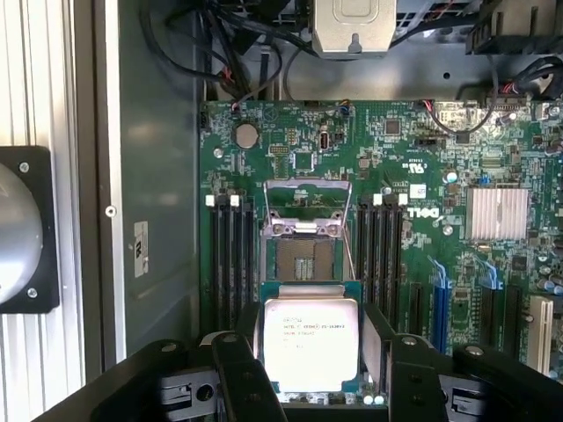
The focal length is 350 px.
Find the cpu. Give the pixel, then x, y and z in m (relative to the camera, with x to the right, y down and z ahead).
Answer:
(311, 345), at (0.012, 0.051, 0.135)

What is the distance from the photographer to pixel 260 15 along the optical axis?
0.251m

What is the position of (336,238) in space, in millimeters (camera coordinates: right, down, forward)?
(46, 20, 290)

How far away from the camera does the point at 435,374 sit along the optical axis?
0.084 metres

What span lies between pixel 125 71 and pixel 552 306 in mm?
348

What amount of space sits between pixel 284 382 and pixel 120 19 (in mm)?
164

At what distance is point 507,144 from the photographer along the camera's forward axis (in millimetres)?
281

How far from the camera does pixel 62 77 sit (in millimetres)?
320

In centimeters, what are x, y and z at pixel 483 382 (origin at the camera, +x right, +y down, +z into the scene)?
(5.4, 4.5, 9.2)

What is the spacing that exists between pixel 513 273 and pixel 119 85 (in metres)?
0.319

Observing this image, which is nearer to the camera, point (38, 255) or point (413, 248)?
point (413, 248)

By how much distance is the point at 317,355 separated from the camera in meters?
0.135

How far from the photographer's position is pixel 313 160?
0.291 meters

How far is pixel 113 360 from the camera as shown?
5.96 inches

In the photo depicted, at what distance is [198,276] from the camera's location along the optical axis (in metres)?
0.302

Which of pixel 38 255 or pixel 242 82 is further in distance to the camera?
pixel 38 255

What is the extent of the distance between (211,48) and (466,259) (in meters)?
0.285
